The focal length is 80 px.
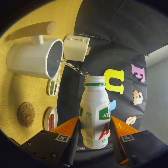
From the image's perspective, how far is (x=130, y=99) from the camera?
91.8 centimetres

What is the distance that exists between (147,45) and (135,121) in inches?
69.18

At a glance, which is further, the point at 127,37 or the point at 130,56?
the point at 130,56

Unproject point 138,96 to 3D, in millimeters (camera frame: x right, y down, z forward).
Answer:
(844, 225, 956)

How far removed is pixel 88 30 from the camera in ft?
3.114

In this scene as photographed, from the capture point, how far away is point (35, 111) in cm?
24.2

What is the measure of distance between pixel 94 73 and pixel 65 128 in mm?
856

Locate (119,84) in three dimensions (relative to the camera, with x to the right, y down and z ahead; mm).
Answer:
(476, -1, 937)

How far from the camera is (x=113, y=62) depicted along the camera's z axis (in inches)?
39.79

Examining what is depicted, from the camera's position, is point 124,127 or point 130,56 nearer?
point 124,127

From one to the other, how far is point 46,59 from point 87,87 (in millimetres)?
77

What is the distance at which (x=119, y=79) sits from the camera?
955 mm

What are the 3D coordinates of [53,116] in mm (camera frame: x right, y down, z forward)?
(-203, 232, 415)

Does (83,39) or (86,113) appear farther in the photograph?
(83,39)

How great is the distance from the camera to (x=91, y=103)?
0.106 metres

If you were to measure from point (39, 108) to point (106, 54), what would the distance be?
111.5 cm

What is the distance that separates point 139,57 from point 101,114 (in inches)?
69.52

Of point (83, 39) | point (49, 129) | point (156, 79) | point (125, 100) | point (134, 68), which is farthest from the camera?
point (156, 79)

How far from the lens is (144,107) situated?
943mm

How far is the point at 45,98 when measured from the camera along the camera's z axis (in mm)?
371

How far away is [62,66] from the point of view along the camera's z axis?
2.162ft

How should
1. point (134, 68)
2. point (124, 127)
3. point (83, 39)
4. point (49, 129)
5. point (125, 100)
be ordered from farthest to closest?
point (134, 68), point (125, 100), point (83, 39), point (49, 129), point (124, 127)

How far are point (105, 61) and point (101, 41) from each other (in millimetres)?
501
